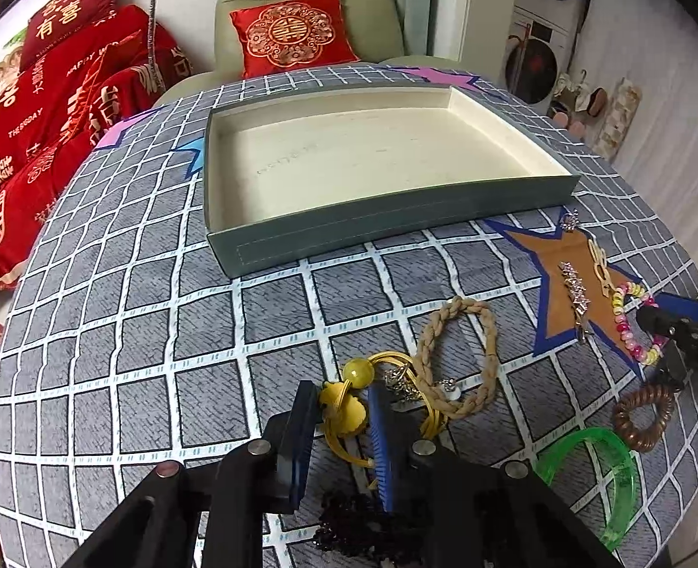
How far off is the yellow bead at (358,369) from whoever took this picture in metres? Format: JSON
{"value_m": 0.118}
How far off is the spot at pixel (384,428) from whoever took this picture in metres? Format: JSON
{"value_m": 0.080}
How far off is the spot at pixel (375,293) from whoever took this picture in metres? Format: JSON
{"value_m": 0.157}
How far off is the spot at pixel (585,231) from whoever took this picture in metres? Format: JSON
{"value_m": 0.202}
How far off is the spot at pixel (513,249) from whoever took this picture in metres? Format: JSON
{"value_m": 0.180}
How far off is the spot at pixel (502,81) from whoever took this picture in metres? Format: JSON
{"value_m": 1.240}
